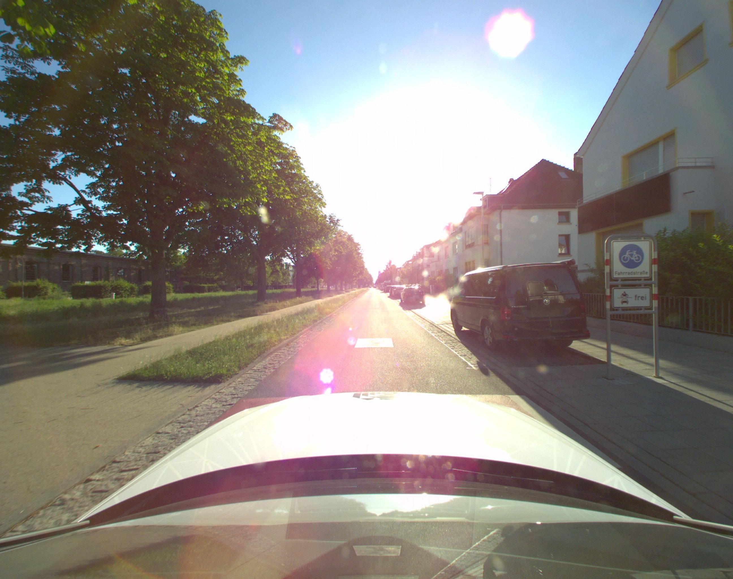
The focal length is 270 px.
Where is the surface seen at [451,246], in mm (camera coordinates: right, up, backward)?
(10105, 5143, -34565)

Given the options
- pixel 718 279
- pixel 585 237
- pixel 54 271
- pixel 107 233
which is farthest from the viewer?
pixel 54 271

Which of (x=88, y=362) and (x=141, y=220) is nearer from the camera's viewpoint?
(x=88, y=362)

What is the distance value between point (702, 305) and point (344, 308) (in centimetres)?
1766

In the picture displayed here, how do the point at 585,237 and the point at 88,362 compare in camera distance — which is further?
the point at 585,237

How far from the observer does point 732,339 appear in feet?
17.3

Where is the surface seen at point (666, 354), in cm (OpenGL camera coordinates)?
(588, -130, -547)

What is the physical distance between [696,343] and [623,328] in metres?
1.73

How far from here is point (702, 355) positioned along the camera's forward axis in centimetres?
523

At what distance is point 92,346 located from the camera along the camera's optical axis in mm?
6840

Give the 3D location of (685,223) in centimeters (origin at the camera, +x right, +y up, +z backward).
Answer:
(914, 186, -798)

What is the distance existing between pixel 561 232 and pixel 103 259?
65490 mm

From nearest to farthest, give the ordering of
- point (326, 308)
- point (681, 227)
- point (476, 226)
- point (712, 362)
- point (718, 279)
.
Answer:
point (712, 362) < point (718, 279) < point (681, 227) < point (326, 308) < point (476, 226)

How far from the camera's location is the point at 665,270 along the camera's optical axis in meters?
6.59

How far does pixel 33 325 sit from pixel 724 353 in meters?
19.5

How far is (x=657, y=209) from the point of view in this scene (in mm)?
8431

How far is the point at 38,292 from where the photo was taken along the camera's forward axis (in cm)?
3182

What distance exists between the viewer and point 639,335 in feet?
23.3

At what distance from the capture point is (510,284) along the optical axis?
5.82 metres

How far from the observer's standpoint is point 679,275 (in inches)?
249

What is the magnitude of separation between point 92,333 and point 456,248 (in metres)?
32.1

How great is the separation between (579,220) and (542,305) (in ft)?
28.7
